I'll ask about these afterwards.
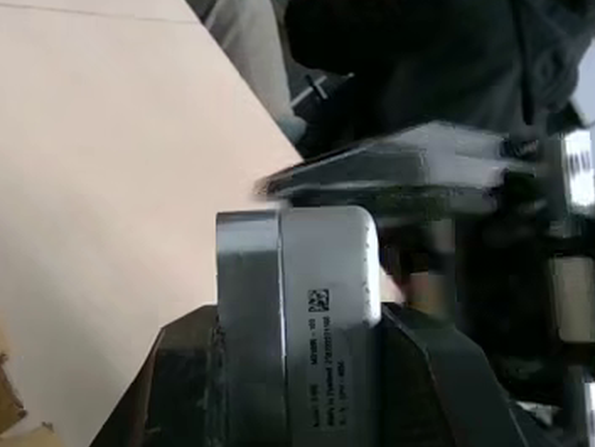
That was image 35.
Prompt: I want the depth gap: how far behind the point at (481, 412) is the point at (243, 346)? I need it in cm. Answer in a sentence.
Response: With the point at (481, 412) set to zero depth, the point at (243, 346) sits at 2.2 cm.

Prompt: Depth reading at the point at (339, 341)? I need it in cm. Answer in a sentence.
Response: The point at (339, 341) is at a depth of 9.0 cm.

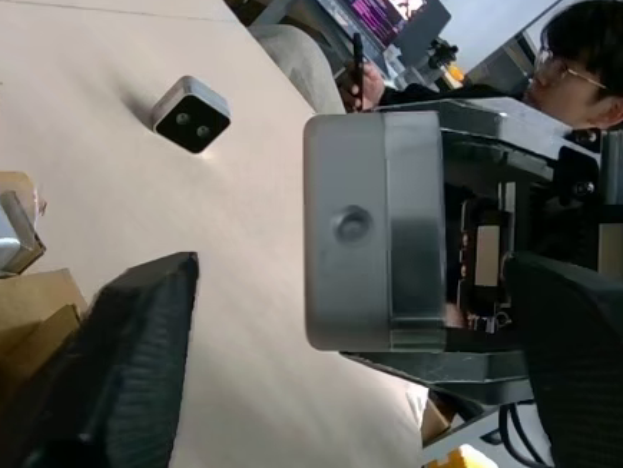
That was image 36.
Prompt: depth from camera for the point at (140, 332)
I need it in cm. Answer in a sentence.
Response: The z-distance from the camera to the point at (140, 332) is 7.4 cm.

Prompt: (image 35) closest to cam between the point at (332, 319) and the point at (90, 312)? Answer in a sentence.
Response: The point at (332, 319) and the point at (90, 312) differ in depth, and the closer of them is the point at (332, 319).

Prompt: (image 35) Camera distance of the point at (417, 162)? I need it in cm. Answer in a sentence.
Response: In camera coordinates, the point at (417, 162) has a depth of 13.3 cm.

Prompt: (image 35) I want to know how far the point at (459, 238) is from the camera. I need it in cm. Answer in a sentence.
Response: The distance between the lens and the point at (459, 238) is 17.1 cm.

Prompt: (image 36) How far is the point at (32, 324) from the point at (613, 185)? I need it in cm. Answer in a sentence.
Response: The straight-line distance between the point at (32, 324) and the point at (613, 185) is 17.8 cm.

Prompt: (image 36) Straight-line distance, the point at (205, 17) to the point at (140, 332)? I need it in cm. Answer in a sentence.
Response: The estimated distance from the point at (140, 332) to the point at (205, 17) is 61.0 cm.

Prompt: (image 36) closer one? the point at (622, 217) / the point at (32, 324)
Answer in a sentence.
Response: Looking at the point at (622, 217) and the point at (32, 324), the camera sits closer to the point at (622, 217).

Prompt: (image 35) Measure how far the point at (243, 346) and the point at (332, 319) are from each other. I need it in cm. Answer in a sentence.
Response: The direct distance between the point at (243, 346) and the point at (332, 319) works out to 1.3 cm.

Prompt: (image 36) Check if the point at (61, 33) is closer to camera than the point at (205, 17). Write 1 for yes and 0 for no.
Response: 1

